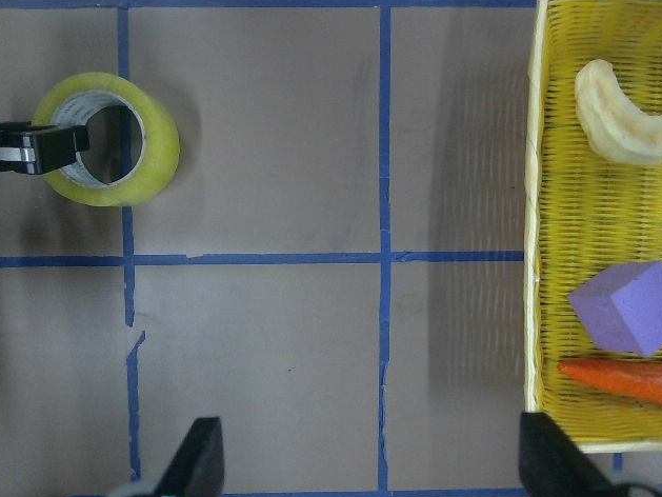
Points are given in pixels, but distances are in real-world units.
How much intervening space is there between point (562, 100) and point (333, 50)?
218 mm

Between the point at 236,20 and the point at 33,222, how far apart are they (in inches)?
10.60

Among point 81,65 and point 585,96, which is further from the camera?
point 81,65

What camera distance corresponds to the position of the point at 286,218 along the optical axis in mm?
463

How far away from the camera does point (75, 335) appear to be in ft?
1.539

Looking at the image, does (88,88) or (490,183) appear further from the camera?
(490,183)

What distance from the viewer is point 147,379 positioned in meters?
0.473

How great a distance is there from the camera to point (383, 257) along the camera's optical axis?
46.8 centimetres

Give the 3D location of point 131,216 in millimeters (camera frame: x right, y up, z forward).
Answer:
(-189, 30, 462)

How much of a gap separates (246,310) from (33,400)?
22.8 centimetres

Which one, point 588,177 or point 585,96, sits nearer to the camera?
point 585,96

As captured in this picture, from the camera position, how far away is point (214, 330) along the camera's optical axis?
0.470 m

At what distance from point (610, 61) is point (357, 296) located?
32.1cm

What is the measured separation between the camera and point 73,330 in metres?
0.469

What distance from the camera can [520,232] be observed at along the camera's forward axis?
0.468 metres

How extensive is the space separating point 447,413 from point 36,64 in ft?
1.678

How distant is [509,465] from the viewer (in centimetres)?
48.6

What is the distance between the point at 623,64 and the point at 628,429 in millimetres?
330

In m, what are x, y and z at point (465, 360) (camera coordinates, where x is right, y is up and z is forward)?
(0.132, -0.110, 0.477)

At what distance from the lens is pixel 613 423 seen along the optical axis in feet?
1.414

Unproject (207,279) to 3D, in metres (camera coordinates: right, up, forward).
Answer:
(-0.118, -0.030, 0.467)
